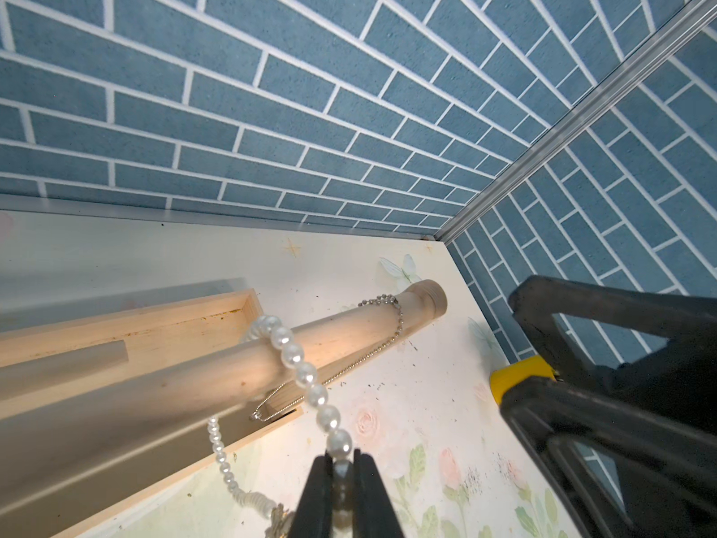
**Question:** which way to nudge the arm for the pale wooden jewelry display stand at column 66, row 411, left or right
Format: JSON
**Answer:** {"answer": "left"}

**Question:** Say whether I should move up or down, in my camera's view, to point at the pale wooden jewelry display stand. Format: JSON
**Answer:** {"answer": "up"}

